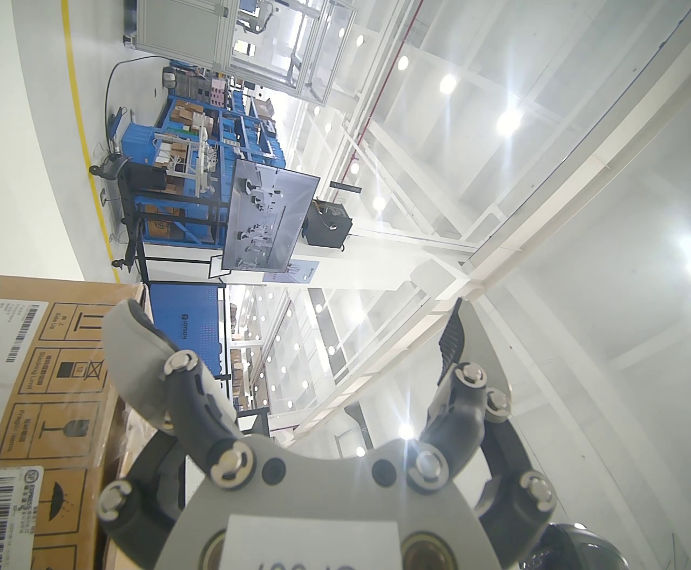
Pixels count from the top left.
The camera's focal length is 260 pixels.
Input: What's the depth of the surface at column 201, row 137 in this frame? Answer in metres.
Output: 2.8
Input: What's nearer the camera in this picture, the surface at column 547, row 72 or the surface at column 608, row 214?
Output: surface at column 608, row 214
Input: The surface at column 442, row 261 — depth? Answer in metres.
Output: 5.6
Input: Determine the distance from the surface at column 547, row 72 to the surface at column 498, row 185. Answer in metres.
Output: 2.8
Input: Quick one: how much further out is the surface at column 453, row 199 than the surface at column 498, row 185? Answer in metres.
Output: 1.3
